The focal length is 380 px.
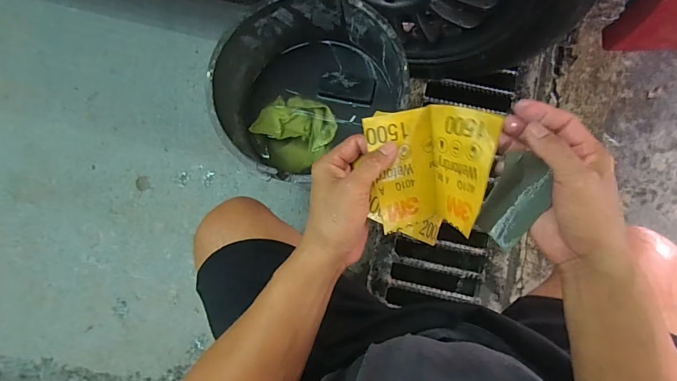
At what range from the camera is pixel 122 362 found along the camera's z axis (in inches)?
33.16

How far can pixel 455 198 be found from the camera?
0.367m

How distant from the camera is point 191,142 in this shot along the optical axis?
2.949 feet

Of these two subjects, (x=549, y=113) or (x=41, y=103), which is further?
(x=41, y=103)

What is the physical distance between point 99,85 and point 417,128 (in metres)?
0.872

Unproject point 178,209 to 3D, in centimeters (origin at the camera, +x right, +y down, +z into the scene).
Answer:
(-35.2, 4.2, 87.6)

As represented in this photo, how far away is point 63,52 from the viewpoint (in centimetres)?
96.8

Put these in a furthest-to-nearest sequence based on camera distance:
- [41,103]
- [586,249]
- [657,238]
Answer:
[41,103], [657,238], [586,249]

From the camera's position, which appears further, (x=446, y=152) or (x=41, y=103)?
(x=41, y=103)

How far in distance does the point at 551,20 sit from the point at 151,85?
2.757ft

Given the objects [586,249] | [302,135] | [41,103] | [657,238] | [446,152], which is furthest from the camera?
[41,103]

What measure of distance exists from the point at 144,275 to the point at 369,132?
70.2 cm

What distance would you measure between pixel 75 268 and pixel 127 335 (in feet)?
0.616

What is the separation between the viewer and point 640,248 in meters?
0.500

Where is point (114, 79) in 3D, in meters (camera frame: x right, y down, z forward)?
(-0.526, -0.264, 0.938)

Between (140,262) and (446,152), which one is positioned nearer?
(446,152)

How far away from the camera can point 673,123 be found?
2.511 ft

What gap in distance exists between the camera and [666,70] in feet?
2.563

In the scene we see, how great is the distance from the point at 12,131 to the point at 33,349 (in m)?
0.492

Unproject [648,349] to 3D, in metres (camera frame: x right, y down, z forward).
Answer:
(0.240, 0.123, 0.283)

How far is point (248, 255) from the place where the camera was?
0.592 meters

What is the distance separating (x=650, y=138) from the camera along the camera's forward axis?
0.765m

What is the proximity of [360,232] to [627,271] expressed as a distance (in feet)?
0.723
